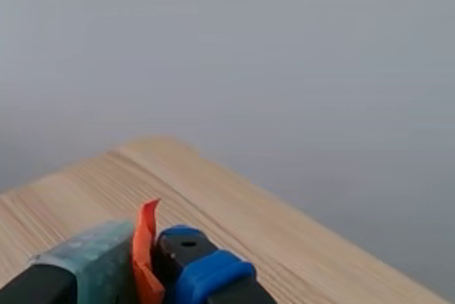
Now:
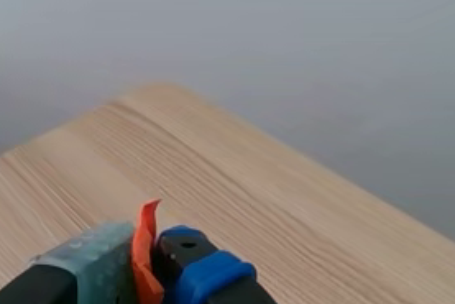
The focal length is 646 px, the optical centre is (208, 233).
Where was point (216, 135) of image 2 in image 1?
[212, 188]
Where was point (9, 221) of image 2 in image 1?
[1, 260]
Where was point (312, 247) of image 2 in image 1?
[308, 300]
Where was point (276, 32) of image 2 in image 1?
[272, 95]
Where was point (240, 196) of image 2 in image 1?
[236, 247]
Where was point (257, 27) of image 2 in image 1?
[253, 89]
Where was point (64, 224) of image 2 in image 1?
hidden
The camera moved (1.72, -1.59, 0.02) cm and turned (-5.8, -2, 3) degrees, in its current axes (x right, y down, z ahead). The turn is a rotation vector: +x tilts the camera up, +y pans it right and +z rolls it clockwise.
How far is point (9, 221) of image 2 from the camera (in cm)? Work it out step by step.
Match in image 1: (1, 260)
Lens distortion: small
With the camera's turn undone = (1, 260) rotated by (5.8, 2, -3) degrees = (26, 205)
Parallax in x = 26 - 9 = 17 px
Pixels from centre = 26 - 208 = -182 px
Depth = (focal length * move right - pixels from centre * move ahead) / parallax = (646 * 1.72 - (-182) * 0.02) / 17 = (1111.12 - (-3.64)) / 17 = 1114.76 / 17 = 65.6 cm
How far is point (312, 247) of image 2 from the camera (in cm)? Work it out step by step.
Match in image 1: (308, 300)
Lens distortion: small
With the camera's turn undone = (308, 300) rotated by (5.8, 2, -3) degrees = (332, 229)
Parallax in x = 332 - 312 = 20 px
Pixels from centre = 332 - 208 = 124 px
Depth = (focal length * move right - pixels from centre * move ahead) / parallax = (646 * 1.72 - 124 * 0.02) / 20 = (1111.12 - 2.48) / 20 = 1108.64 / 20 = 55.4 cm
